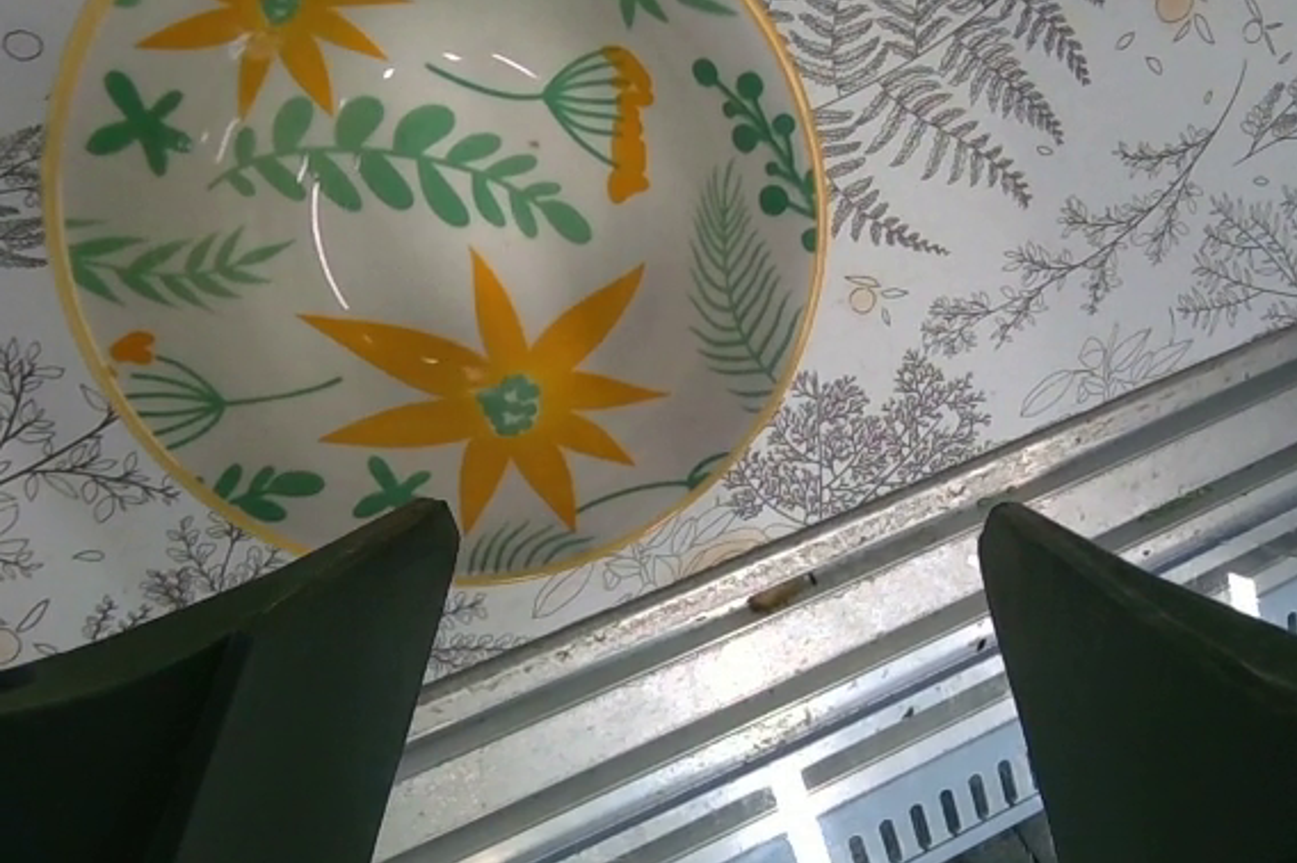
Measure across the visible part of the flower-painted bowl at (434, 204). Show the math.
Physical span ≈ 12.0 cm
Edge pixels: (46, 214), (823, 214)
Span in pixels = 823 - 46 = 777 px
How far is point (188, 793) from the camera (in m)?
0.079
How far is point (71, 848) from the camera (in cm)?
6.5
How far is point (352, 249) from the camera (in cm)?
17.9
